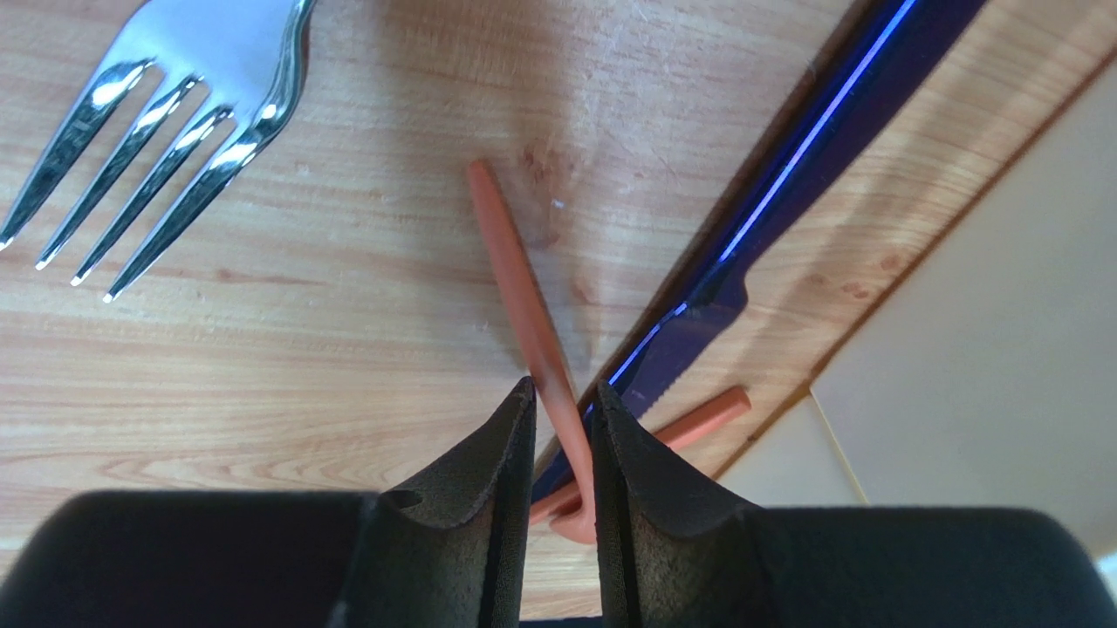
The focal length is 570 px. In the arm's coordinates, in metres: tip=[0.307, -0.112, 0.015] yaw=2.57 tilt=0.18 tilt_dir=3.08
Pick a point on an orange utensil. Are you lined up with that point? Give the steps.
Orange utensil: pixel (537, 337)
Going straight down, the gripper lands at: (563, 391)
Offset right in the picture ~ -0.006 m
Offset up in the picture ~ 0.025 m
Picture right, in the arm's axes = (cos(yaw), sin(yaw)) = (cos(2.57), sin(2.57)) = (-0.841, 0.541)
Picture up, in the arm's axes = (-sin(yaw), cos(yaw)) = (-0.541, -0.841)
Move = offset right * picture right + offset up * picture up = -0.006 * (-0.841, 0.541) + 0.025 * (-0.541, -0.841) = (-0.008, -0.024) m
Goal = tip + move = (0.307, -0.112) + (-0.008, -0.024) = (0.299, -0.136) m
Distance to move = sqrt((-0.008)**2 + (-0.024)**2) = 0.025 m
Lined up (within 0.02 m)? 0.025 >= 0.02, so no
